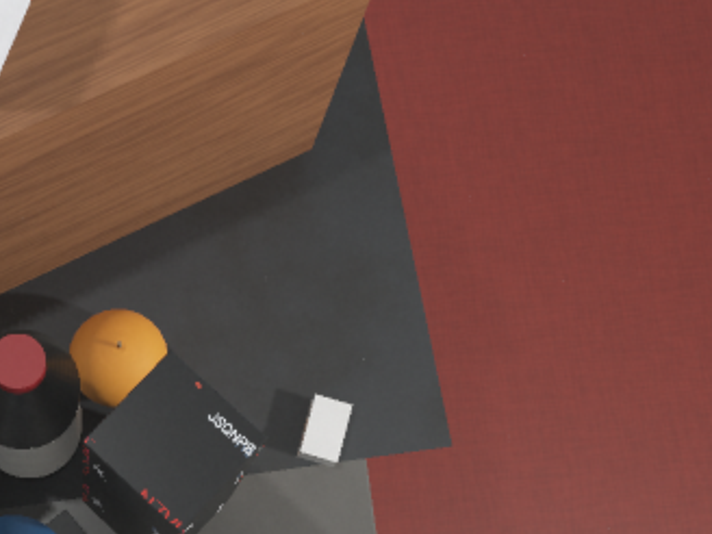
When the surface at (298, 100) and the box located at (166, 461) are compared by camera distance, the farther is the surface at (298, 100).
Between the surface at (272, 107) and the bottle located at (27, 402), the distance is 250 mm.
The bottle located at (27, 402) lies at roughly 773 mm from the camera.
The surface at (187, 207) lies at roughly 999 mm from the camera.
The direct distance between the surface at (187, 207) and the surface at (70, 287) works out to 99 mm.
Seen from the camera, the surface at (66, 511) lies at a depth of 897 mm.
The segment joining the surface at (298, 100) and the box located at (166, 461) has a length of 281 mm.
